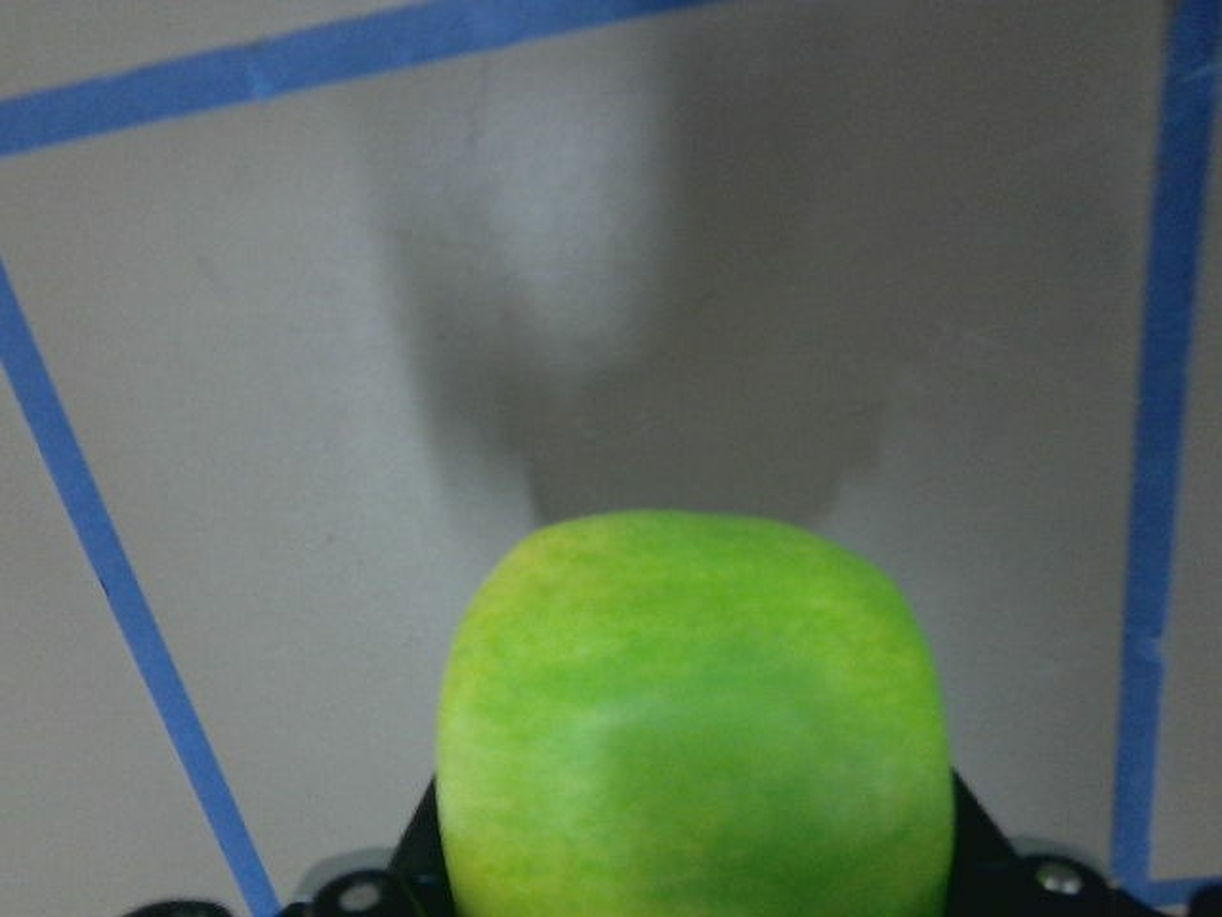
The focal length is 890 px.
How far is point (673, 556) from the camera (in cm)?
15.0
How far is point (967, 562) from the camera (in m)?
0.202
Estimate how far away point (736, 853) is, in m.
0.111
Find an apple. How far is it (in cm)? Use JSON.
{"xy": [694, 725], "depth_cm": 12.9}
